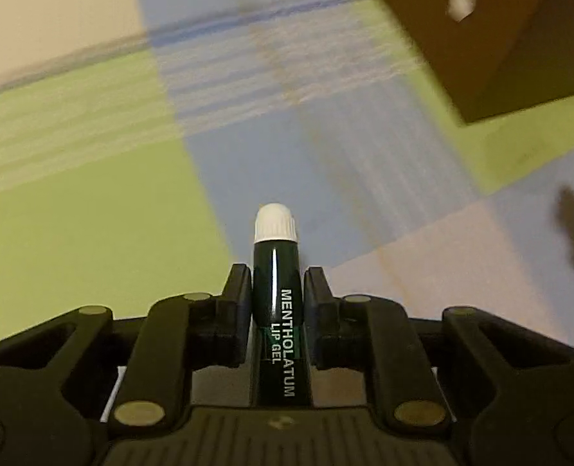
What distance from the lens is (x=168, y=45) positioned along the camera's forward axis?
0.912ft

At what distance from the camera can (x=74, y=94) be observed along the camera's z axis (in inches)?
10.13

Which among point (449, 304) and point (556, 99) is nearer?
point (449, 304)

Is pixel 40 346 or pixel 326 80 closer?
pixel 40 346

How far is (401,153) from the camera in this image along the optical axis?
0.265 metres

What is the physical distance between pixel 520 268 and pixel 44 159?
10.59 inches

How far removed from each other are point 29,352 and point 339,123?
221 millimetres

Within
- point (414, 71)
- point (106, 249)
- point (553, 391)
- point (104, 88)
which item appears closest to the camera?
point (553, 391)

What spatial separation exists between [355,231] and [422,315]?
5.5 centimetres

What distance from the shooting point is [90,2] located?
28.4 cm

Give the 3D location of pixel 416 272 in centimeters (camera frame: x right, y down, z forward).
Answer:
(6.5, 2.1, 23.7)

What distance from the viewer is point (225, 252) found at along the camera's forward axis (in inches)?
9.11

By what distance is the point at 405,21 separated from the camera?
29.8 centimetres

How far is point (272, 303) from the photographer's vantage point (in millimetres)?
139

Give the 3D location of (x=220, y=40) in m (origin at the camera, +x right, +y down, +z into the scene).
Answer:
(-0.043, -0.122, 0.285)

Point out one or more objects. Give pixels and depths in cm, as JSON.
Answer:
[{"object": "box", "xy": [533, 7], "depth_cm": 18.7}, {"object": "dark green lip gel tube", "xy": [279, 317], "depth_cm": 13.6}]

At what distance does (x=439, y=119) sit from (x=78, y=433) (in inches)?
10.66

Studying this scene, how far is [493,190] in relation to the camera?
0.859 ft
